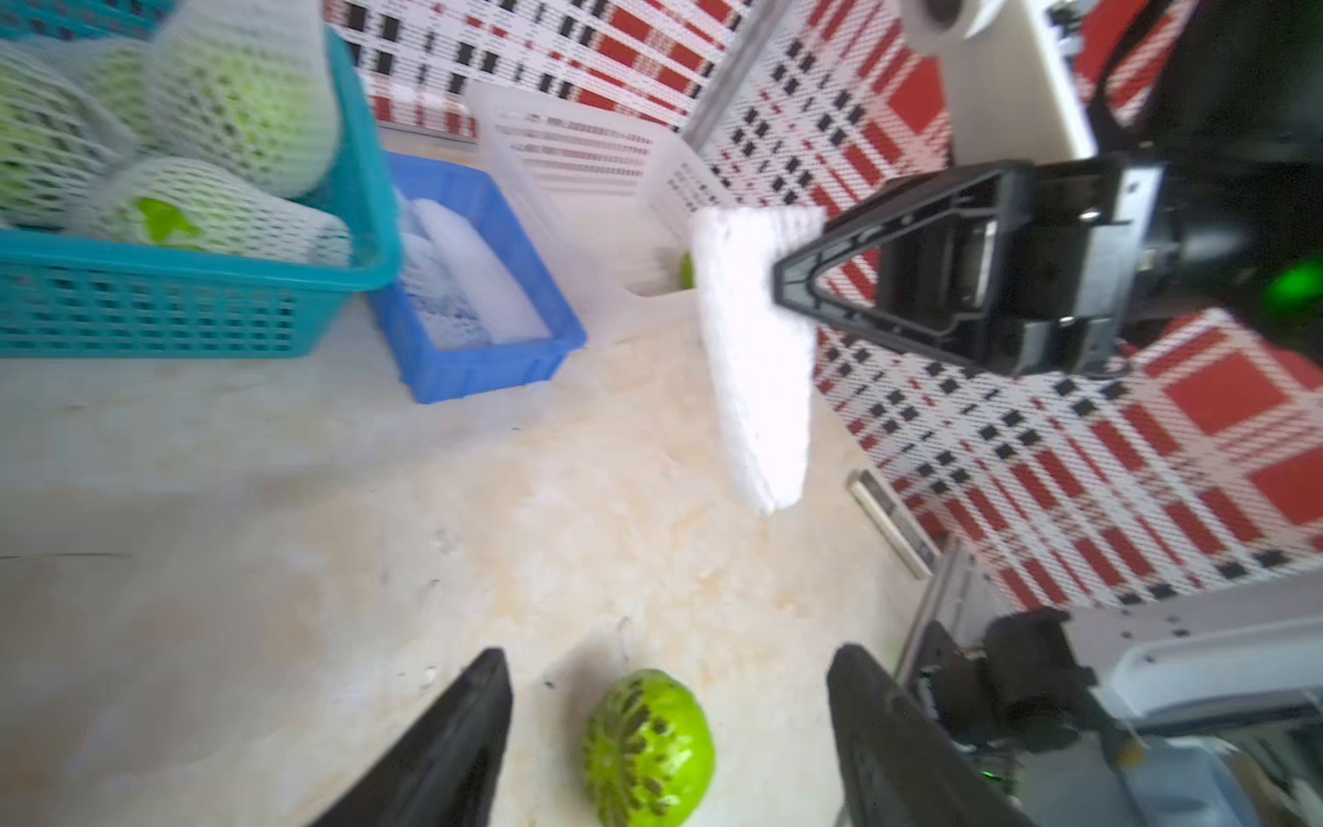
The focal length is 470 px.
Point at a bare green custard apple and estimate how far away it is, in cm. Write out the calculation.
Location: (650, 756)
Endpoints: (583, 748), (713, 748)
Apparent span = 713 - 583 = 130 px
Actual span: about 7.0 cm
Depth = focal length * actual span / apparent span = 470 * 7.0 / 130 = 25.3 cm
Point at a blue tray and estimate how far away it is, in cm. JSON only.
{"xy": [443, 374], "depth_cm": 32.2}
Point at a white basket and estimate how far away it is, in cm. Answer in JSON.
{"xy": [603, 182], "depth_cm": 61.8}
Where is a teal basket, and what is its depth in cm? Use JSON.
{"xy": [172, 291], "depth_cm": 22.1}
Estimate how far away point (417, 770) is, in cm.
6.4
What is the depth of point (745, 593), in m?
0.416
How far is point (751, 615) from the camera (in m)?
0.405
